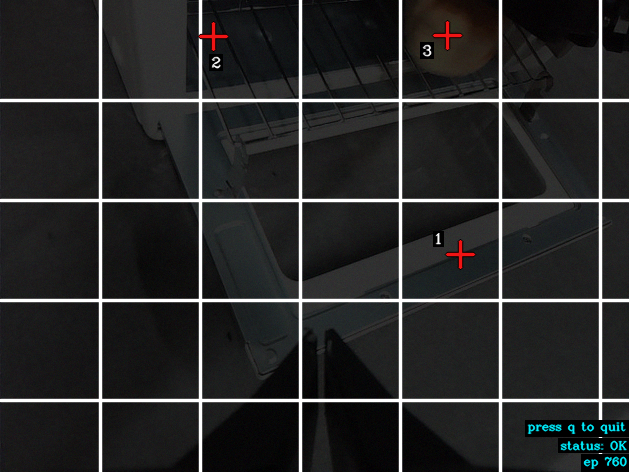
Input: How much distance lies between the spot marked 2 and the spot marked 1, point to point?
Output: 238 millimeters
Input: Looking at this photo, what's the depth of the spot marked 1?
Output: 292 millimeters
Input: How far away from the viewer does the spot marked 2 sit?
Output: 334 millimeters
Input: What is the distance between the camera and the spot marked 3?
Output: 295 millimeters
